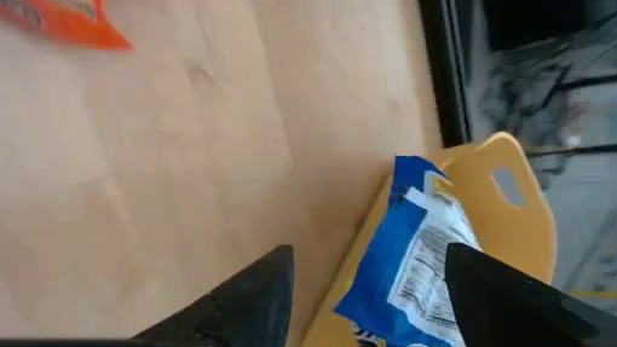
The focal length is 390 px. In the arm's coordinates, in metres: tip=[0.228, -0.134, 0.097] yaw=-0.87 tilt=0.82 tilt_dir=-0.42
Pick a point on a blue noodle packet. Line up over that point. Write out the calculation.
Blue noodle packet: pixel (419, 269)
Going straight down, the gripper lands at: (195, 223)
Gap right in the picture ~ 0.052 m
Gap up in the picture ~ -0.014 m
Picture right, in the arm's axes = (cos(yaw), sin(yaw)) = (cos(-0.87), sin(-0.87)) = (0.645, -0.764)
Picture up, in the arm's axes = (-sin(yaw), cos(yaw)) = (0.764, 0.645)
Move = gap right * picture right + gap up * picture up = 0.052 * (0.645, -0.764) + (-0.014) * (0.764, 0.645) = (0.023, -0.049) m
Goal = tip + move = (0.228, -0.134) + (0.023, -0.049) = (0.251, -0.183) m
Length of the move = sqrt(0.023**2 + (-0.049)**2) = 0.054 m
Lined up to begin with (within 0.02 m)? 0.054 >= 0.02, so no
